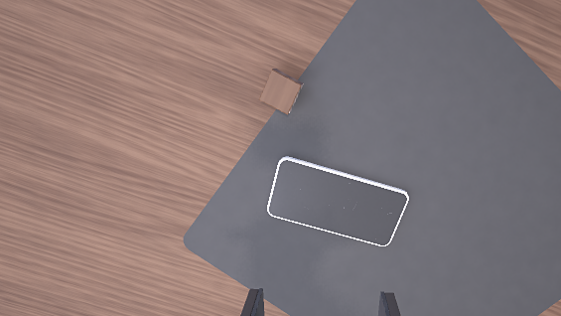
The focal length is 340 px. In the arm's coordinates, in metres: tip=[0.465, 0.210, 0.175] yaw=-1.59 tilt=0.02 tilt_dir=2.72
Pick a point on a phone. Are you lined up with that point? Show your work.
Phone: pixel (336, 202)
Going straight down, the gripper lands at: (326, 159)
Error right in the image ~ 0.011 m
Error up in the image ~ -0.044 m
Image right, in the arm's axes = (cos(yaw), sin(yaw)) = (cos(-1.59), sin(-1.59)) = (-0.019, -1.000)
Image up, in the arm's axes = (-sin(yaw), cos(yaw)) = (1.000, -0.019)
Move = error right * image right + error up * image up = 0.011 * (-0.019, -1.000) + (-0.044) * (1.000, -0.019) = (-0.044, -0.010) m
Goal = tip + move = (0.465, 0.210) + (-0.044, -0.010) = (0.421, 0.200) m
Length of the move = sqrt((-0.044)**2 + (-0.010)**2) = 0.045 m
Lined up (within 0.02 m)? 0.045 >= 0.02, so no
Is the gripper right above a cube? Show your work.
Cube: pixel (281, 90)
Going straight down, the gripper lands at: (326, 159)
Error right in the image ~ -0.041 m
Error up in the image ~ 0.068 m
Image right, in the arm's axes = (cos(yaw), sin(yaw)) = (cos(-1.59), sin(-1.59)) = (-0.019, -1.000)
Image up, in the arm's axes = (-sin(yaw), cos(yaw)) = (1.000, -0.019)
Move = error right * image right + error up * image up = -0.041 * (-0.019, -1.000) + 0.068 * (1.000, -0.019) = (0.069, 0.040) m
Goal = tip + move = (0.465, 0.210) + (0.069, 0.040) = (0.534, 0.250) m
Length of the move = sqrt(0.069**2 + 0.040**2) = 0.080 m
Lined up (within 0.02 m)? 0.080 >= 0.02, so no
